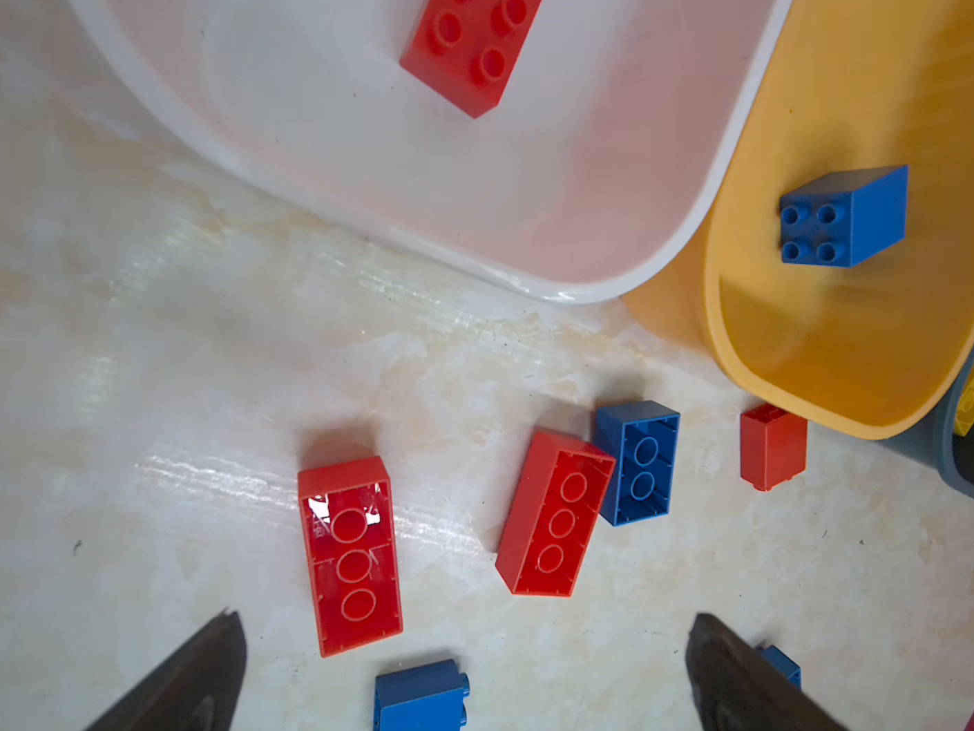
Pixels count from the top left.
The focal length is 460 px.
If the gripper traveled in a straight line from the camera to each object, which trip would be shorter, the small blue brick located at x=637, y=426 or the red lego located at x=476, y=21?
the red lego

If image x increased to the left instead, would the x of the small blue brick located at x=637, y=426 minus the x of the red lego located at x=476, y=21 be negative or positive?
negative

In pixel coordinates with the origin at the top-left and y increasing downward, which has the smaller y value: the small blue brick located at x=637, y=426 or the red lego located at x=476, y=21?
the red lego

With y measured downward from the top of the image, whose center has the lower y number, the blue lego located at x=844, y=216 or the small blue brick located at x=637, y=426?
the blue lego

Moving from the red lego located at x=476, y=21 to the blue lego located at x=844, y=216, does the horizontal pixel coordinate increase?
yes

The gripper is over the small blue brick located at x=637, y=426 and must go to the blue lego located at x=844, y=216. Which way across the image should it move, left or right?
right

